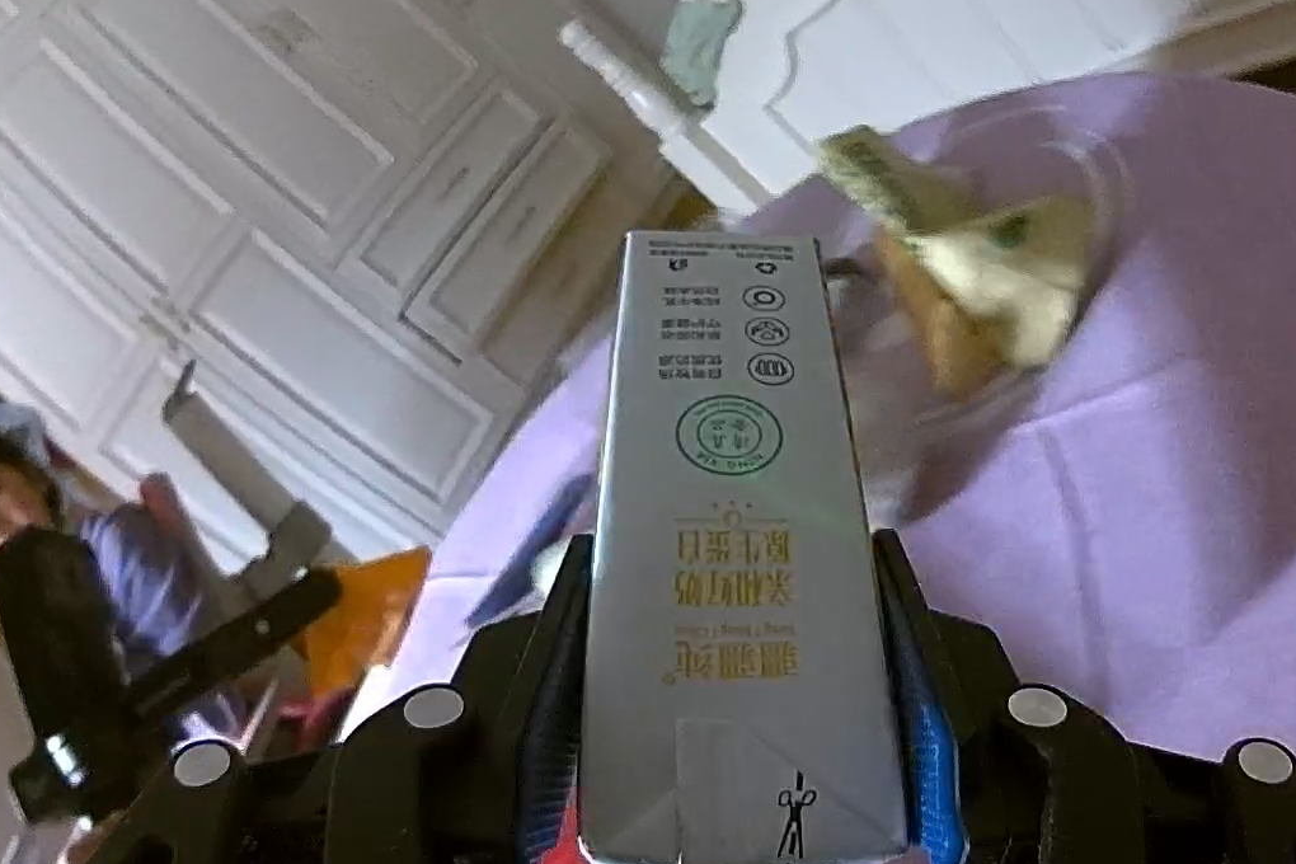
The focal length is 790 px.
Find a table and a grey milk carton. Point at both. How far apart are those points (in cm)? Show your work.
Table: at (1291, 544), depth ≈ 12.9 cm
Grey milk carton: at (738, 544), depth ≈ 11.0 cm
Offset across the image ≈ 11.6 cm
Depth offset = 12.9 - 11.0 = 1.9 cm
Straight-line distance = √(offset across the image² + depth offset²) = √(11.6² + 1.9²) = 11.8 cm
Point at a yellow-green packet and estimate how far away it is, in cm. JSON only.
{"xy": [973, 264], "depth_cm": 22.2}
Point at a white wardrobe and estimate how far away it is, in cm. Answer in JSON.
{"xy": [211, 137], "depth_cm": 184.5}
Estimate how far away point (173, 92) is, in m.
1.772
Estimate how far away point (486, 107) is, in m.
2.378
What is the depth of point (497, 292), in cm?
231.8
